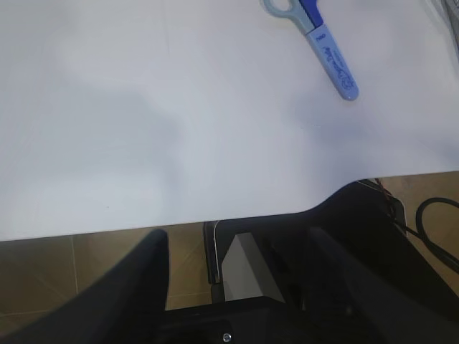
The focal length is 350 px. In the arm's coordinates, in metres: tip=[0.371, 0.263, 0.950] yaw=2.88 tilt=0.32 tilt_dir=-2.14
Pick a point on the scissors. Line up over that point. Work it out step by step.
Scissors: pixel (303, 12)
Spot straight below the gripper: (211, 183)
Offset right in the picture ≈ 0.075 m
Offset up in the picture ≈ 0.144 m
Picture right, in the arm's axes = (cos(yaw), sin(yaw)) = (cos(2.88), sin(2.88)) = (-0.966, 0.259)
Picture up, in the arm's axes = (-sin(yaw), cos(yaw)) = (-0.259, -0.966)
Move = offset right × picture right + offset up × picture up = 0.075 × (-0.966, 0.259) + 0.144 × (-0.259, -0.966) = (-0.110, -0.120) m
Goal = tip + move = (0.371, 0.263) + (-0.110, -0.120) = (0.261, 0.143) m
Length of the move = √((-0.110)² + (-0.120)²) = 0.163 m
Lined up before the move (within 0.02 m)? 0.163 ≥ 0.02, so no
